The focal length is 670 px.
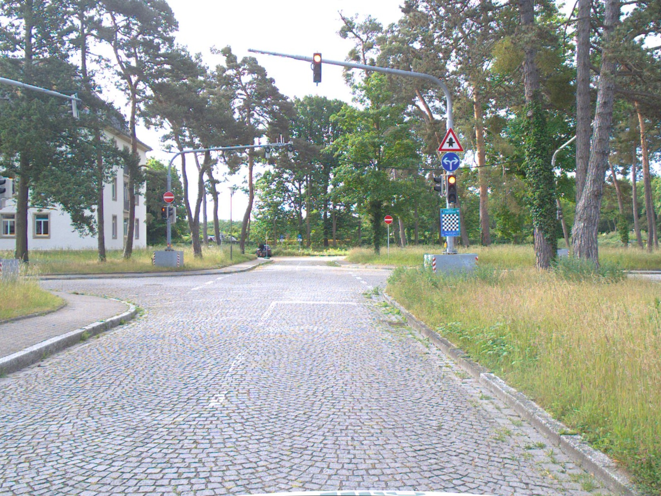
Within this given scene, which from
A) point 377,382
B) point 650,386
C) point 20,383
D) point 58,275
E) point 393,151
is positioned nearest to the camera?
point 650,386

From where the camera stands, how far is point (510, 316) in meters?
9.38

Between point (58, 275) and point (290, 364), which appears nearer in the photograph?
point (290, 364)

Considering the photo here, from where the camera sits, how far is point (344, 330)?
1178cm

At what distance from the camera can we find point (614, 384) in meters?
5.95

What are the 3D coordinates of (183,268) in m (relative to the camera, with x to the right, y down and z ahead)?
(-8.28, 1.13, 37.68)

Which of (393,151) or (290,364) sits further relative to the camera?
(393,151)

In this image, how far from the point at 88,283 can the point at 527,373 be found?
22896 millimetres

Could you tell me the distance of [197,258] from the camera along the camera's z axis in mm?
44271

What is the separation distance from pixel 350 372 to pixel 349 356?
113 centimetres

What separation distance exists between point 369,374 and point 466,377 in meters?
1.22

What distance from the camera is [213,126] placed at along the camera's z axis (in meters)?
42.8

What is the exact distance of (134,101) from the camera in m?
38.4

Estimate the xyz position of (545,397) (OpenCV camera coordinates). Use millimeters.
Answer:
(2071, 1367, 6410)

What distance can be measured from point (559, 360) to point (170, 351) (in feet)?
18.1

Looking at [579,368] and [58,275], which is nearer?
[579,368]

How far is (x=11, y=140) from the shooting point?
110 feet

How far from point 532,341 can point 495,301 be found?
1.97 meters

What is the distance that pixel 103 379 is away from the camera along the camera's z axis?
797cm

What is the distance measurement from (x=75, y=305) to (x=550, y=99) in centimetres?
1802

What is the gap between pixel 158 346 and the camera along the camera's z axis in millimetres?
10290

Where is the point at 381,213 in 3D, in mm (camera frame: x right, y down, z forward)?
(3949, -2556, 51323)

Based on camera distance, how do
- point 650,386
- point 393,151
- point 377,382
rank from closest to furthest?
point 650,386
point 377,382
point 393,151
